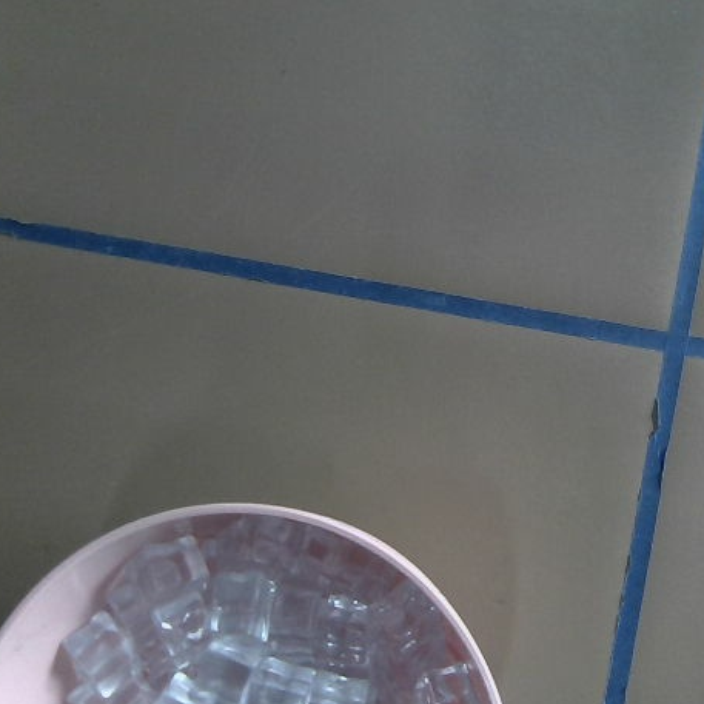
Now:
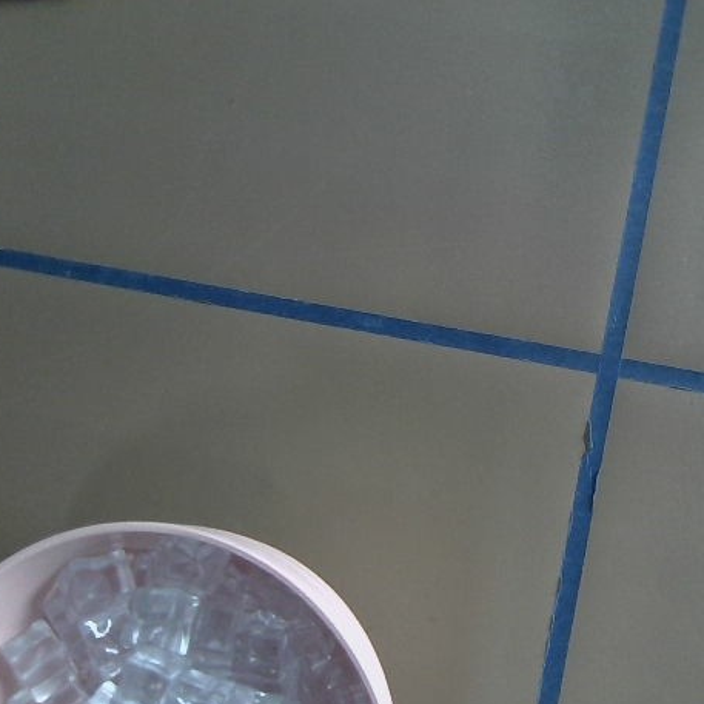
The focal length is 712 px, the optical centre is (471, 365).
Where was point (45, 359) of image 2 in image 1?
[85, 339]
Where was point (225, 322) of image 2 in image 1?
[280, 300]
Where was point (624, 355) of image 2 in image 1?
[691, 332]
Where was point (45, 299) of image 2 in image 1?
[84, 276]
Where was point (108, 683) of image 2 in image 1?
[179, 674]
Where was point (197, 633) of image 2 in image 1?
[274, 620]
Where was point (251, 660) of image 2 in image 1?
[329, 645]
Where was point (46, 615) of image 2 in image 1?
[111, 606]
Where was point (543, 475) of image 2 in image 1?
[611, 453]
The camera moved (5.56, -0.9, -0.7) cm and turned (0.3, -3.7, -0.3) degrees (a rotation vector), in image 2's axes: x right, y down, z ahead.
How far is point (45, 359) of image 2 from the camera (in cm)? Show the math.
Match in image 1: (85, 339)
Lens distortion: small
Without the rotation = (85, 339) rotated by (-0.3, 3.7, 0.3) degrees = (143, 342)
Parallax in x = 143 - 45 = 98 px
Pixels from centre = 143 - 471 = -328 px
Depth = (focal length * move right - pixels from centre * move ahead) / parallax = (712 * 5.56 - (-328) * (-0.7)) / 98 = (3958.72 - 229.6) / 98 = 3729.12 / 98 = 38.1 cm
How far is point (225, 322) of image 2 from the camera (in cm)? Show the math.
Match in image 1: (280, 300)
Lens distortion: small
Without the rotation = (280, 300) rotated by (-0.3, 3.7, 0.3) degrees = (329, 304)
Parallax in x = 329 - 225 = 104 px
Pixels from centre = 329 - 471 = -142 px
Depth = (focal length * move right - pixels from centre * move ahead) / parallax = (712 * 5.56 - (-142) * (-0.7)) / 104 = (3958.72 - 99.4) / 104 = 3859.32 / 104 = 37.1 cm
